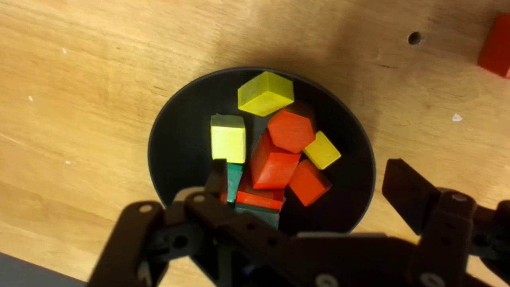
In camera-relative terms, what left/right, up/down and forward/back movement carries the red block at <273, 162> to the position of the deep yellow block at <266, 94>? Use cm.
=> 0.7 cm left / 5.1 cm up / 2.9 cm back
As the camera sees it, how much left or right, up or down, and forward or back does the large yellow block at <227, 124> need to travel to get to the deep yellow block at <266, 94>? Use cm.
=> 3.1 cm right / 2.0 cm up / 3.4 cm back
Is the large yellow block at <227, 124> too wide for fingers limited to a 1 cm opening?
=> Yes
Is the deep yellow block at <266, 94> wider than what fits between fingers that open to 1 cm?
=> Yes
